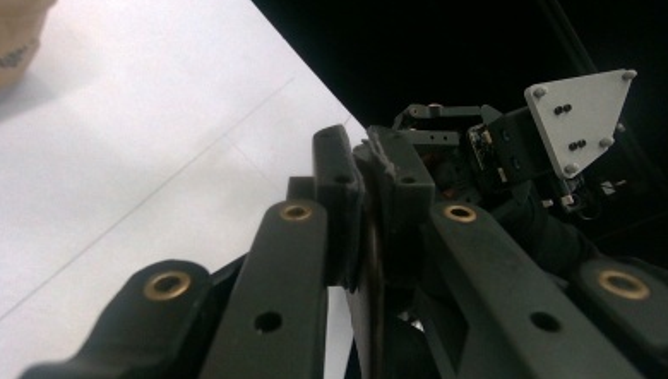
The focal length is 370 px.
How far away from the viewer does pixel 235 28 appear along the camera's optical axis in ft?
1.429

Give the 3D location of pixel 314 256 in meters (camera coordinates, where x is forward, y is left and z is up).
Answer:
(0.069, 0.004, -0.012)

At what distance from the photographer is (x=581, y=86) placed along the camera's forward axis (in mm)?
215

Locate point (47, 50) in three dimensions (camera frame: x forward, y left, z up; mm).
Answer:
(246, 191, 92)

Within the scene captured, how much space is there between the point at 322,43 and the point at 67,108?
1.011 metres

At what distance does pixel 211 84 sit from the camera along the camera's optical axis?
352 mm

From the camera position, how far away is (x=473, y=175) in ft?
0.835

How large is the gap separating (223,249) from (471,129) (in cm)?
19.5

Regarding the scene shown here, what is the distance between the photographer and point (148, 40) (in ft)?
1.048

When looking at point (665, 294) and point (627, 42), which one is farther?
point (627, 42)

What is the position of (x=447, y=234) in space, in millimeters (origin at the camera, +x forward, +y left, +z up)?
(74, -23, -9)

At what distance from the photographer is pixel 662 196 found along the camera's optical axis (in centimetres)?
123.4

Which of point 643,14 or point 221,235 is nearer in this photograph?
point 221,235

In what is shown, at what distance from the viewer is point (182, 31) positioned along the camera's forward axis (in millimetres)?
361

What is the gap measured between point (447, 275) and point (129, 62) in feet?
1.018

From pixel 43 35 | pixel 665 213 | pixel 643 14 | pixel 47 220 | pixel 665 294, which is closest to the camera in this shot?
pixel 665 294

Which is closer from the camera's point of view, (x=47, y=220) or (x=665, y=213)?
(x=47, y=220)

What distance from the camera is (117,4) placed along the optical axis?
12.35 inches

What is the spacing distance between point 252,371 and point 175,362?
0.011 meters

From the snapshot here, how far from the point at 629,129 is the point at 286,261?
4.739ft

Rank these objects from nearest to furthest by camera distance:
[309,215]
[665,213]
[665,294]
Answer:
[665,294] → [309,215] → [665,213]

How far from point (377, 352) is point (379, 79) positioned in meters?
1.170

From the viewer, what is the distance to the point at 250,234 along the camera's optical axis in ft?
0.975
